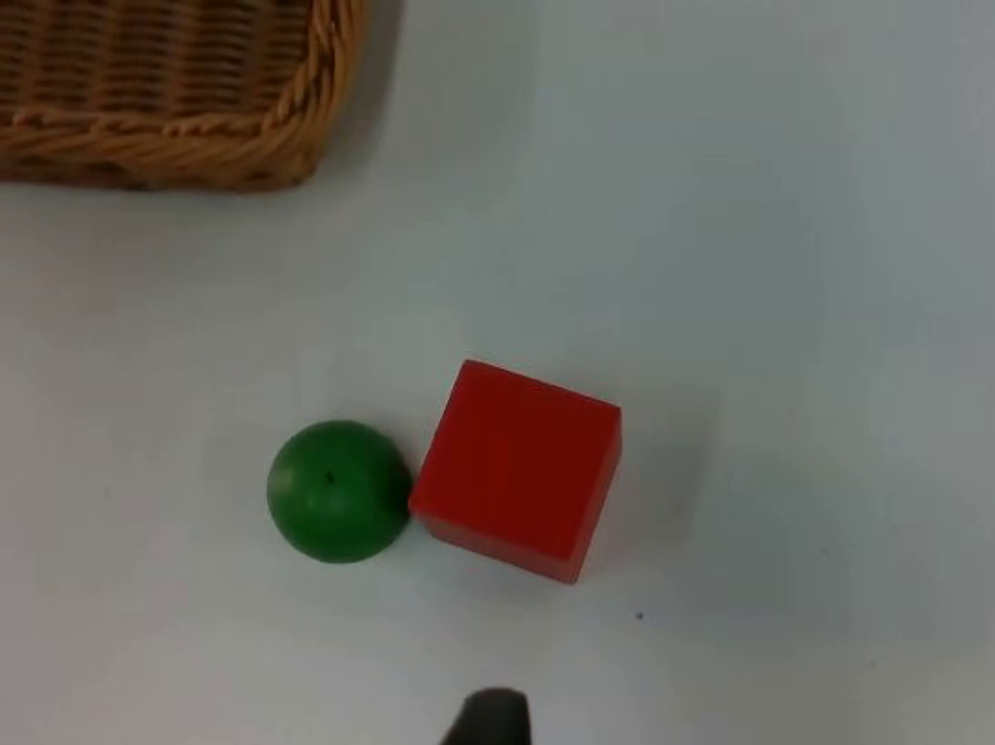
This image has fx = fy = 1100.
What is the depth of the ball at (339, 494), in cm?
33.6
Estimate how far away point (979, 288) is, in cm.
38.3
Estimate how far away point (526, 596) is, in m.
0.36
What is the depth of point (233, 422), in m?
0.38
